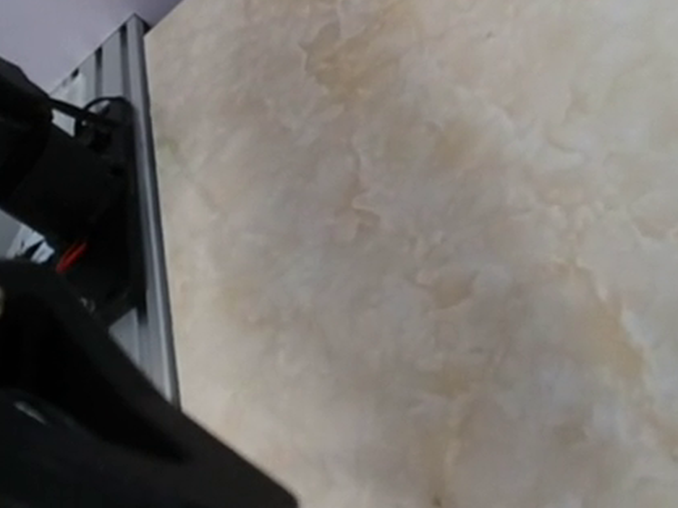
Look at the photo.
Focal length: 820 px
The distance between the lens and the aluminium rail at [157, 316] is 0.422 metres.
The camera sees the spot at pixel [516, 259] at a depth of 0.301 metres.
The photo places the spot at pixel [567, 203] at a depth of 0.299 metres.
From the lens, the spot at pixel [59, 313] is about 0.129 metres away.
Between the spot at pixel [42, 54] and the spot at pixel [665, 4], the one lying at greater depth is the spot at pixel [42, 54].
